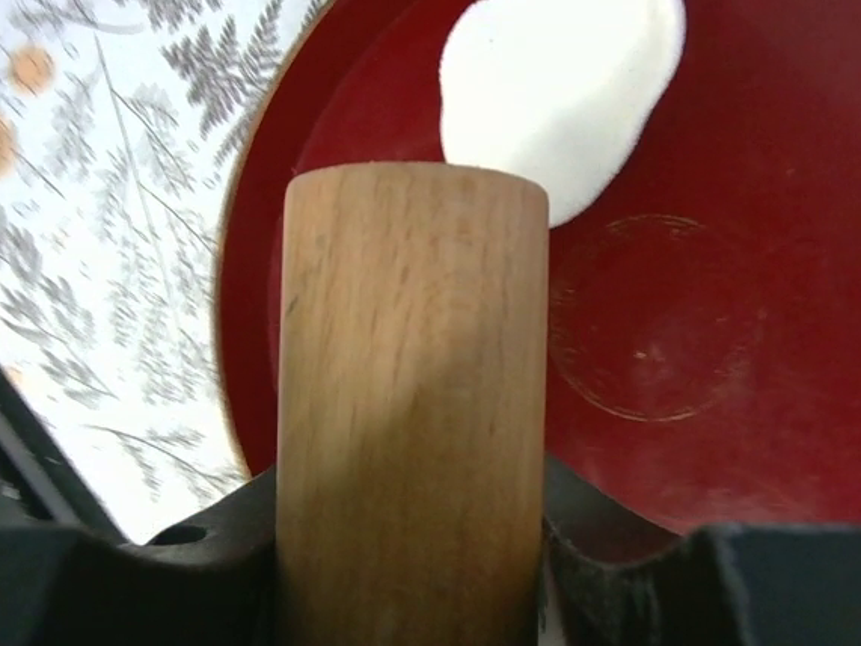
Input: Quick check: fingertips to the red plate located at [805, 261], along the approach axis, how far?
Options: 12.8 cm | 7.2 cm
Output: 7.2 cm
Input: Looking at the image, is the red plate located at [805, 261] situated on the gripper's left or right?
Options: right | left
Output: right
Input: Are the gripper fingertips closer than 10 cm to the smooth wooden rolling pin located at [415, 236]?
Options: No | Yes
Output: Yes
